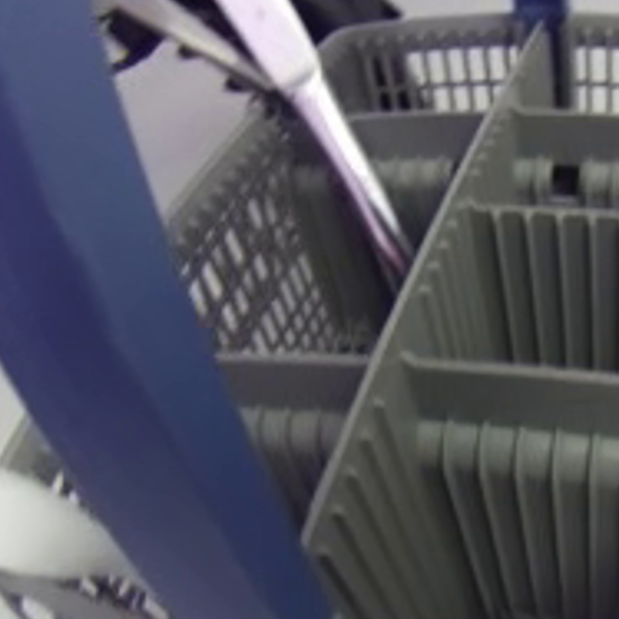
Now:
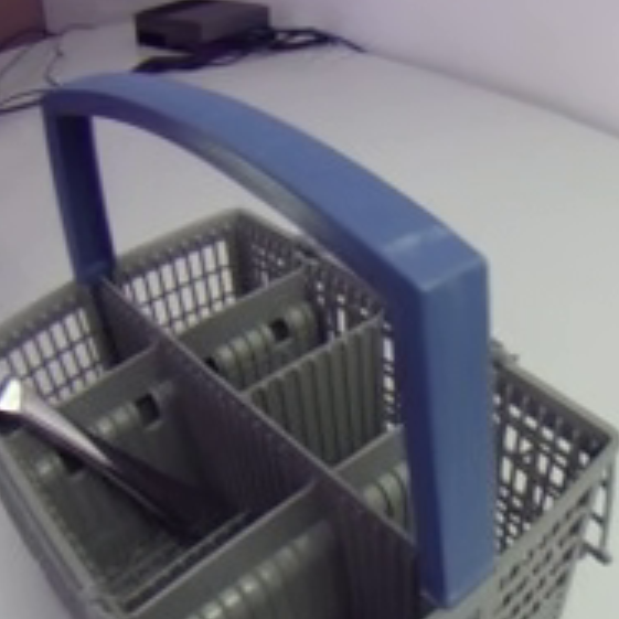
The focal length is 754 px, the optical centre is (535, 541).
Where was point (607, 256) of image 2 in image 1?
out of view
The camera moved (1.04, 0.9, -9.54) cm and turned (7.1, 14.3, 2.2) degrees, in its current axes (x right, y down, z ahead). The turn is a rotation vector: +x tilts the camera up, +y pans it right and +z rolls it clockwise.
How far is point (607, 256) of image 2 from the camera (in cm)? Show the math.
In image 1: out of view, so can't triangulate
Depth ≈ 52.0 cm
